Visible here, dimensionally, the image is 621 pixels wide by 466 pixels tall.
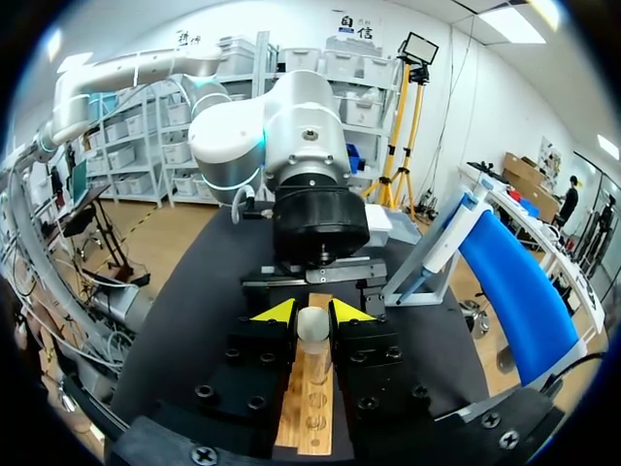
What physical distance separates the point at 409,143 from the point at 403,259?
1.63 meters

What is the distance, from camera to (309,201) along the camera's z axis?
0.399ft

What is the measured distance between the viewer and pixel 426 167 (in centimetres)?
218.5

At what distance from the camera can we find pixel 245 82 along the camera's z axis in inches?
65.57

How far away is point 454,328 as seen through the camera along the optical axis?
324 millimetres

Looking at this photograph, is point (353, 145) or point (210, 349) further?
point (353, 145)

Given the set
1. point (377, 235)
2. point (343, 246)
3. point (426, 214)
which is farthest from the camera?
point (426, 214)

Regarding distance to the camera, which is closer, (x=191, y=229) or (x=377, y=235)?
(x=377, y=235)

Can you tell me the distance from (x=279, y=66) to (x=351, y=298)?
1998 millimetres

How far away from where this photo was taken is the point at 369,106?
137.7 centimetres

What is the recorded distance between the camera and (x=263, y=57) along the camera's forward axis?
1.22 meters

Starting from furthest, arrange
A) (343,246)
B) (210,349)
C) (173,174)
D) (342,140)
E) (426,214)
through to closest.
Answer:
(426,214) > (173,174) > (210,349) > (342,140) > (343,246)

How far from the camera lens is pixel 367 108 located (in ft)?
4.57

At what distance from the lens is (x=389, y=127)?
1.84 metres

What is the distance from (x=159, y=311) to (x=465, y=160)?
3103 millimetres

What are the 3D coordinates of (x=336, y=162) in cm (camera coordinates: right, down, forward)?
(2.1, -6.3, 19.3)

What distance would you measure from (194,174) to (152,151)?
822 mm

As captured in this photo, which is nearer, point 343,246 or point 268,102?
point 343,246

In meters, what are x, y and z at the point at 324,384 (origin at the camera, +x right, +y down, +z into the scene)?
(0.011, 0.184, 0.187)

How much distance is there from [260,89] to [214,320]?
1723 mm

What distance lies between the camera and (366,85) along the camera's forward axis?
158.3 cm

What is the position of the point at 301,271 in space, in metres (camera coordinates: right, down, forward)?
(-0.012, 0.039, 0.176)

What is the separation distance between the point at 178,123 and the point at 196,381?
2243 millimetres
